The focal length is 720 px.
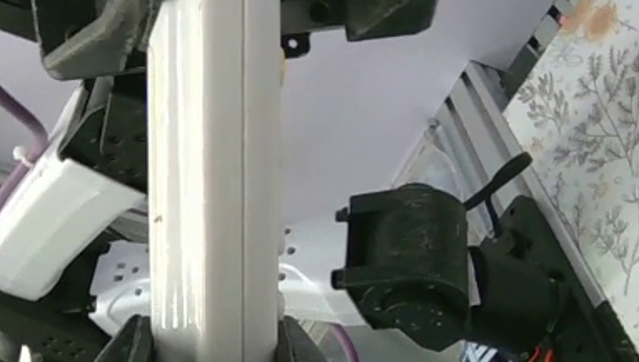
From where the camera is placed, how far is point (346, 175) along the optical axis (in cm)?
81.9

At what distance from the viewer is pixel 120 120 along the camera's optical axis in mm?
322

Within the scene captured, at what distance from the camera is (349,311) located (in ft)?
1.498

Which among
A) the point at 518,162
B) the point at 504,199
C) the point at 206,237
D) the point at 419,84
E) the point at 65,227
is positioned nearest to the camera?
the point at 206,237

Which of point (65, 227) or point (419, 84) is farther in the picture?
point (419, 84)

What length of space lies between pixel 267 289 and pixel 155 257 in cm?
2.1

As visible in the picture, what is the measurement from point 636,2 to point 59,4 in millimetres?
462

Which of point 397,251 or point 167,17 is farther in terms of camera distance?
point 397,251

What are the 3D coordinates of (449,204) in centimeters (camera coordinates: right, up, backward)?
(7.8, -1.5, -46.1)

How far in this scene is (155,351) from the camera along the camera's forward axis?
0.119m

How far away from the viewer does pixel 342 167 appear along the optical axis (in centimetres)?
81.2

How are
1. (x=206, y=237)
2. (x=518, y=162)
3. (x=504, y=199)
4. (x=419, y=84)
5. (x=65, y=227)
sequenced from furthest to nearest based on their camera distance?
(x=419, y=84)
(x=504, y=199)
(x=518, y=162)
(x=65, y=227)
(x=206, y=237)

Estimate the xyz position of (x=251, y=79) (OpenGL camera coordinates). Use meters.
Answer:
(-0.011, 0.016, -0.118)

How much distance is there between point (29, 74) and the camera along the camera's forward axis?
2.278ft

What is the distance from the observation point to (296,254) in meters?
0.461

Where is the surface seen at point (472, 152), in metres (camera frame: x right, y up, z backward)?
(0.136, 0.024, -0.687)

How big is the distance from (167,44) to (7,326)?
0.437 m

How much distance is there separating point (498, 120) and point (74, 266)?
0.382 meters

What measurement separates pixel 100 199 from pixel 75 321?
0.510 feet

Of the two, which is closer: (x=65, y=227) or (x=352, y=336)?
(x=65, y=227)

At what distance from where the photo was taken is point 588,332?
458 mm

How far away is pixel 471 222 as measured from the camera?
0.632 meters

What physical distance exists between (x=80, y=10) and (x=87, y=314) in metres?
0.362
